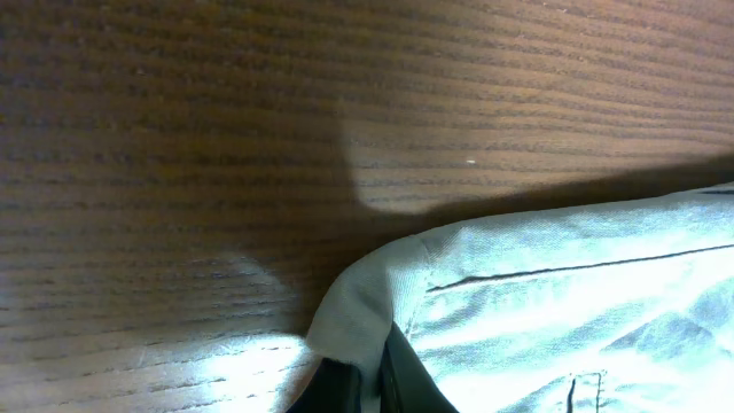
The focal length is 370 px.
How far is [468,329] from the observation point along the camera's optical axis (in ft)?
0.37

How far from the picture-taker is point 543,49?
8.8cm

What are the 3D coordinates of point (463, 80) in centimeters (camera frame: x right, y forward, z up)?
(2.1, 8.4, 2.9)

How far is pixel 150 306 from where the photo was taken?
0.08 meters

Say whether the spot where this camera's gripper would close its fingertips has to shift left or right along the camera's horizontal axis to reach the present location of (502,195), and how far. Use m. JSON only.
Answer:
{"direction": "right", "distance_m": 0.037}

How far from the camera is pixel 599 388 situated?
155 millimetres

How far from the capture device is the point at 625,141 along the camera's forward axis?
11.1cm

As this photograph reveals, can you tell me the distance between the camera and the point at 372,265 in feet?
0.30

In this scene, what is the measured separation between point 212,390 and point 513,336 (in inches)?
3.61

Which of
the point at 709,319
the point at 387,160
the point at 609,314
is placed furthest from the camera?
the point at 709,319

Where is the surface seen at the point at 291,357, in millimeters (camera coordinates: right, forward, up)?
(-20, 96, -39)

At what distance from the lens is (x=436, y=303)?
0.10 meters

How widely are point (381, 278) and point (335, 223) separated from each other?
0.060 feet

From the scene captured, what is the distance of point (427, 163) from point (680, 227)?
0.11m

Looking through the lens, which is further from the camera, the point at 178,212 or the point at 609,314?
the point at 609,314

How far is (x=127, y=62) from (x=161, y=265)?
1.51 inches

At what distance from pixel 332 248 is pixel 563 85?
7.2cm

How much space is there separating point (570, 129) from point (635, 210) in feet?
0.14

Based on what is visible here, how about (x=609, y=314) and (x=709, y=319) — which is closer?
(x=609, y=314)

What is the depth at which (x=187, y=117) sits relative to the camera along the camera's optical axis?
0.07m

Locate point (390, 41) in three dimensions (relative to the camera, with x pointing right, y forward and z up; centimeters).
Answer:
(0.4, 7.4, 3.3)

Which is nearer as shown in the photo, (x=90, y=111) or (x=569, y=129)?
(x=90, y=111)

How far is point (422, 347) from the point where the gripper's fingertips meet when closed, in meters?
0.02

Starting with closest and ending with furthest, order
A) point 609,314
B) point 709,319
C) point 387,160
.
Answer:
point 387,160, point 609,314, point 709,319

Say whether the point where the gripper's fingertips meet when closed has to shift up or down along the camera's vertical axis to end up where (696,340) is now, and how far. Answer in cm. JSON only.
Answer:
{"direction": "down", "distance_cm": 2.6}

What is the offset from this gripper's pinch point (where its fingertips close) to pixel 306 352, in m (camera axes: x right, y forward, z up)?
(-0.015, 0.002, -0.004)

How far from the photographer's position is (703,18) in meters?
0.10
